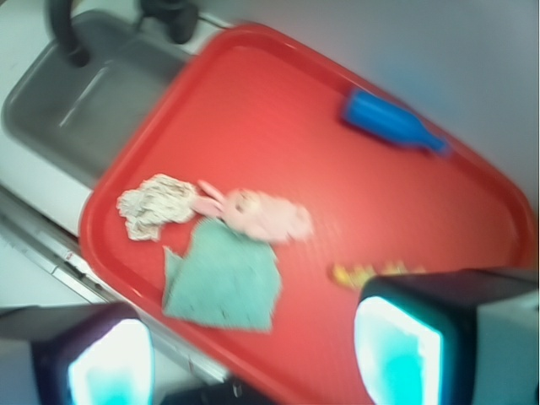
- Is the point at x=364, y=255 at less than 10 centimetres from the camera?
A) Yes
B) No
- B)
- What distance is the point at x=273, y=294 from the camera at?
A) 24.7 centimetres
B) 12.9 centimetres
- A)
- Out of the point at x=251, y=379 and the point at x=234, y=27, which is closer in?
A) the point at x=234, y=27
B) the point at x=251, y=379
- B)
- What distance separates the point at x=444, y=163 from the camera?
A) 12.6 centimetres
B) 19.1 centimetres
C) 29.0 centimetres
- C)
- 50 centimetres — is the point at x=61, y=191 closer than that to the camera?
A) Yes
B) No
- A)
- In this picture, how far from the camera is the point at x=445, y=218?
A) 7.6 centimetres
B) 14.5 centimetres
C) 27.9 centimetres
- C)
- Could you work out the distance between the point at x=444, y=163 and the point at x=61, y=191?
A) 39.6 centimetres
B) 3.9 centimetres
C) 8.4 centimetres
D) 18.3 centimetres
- A)
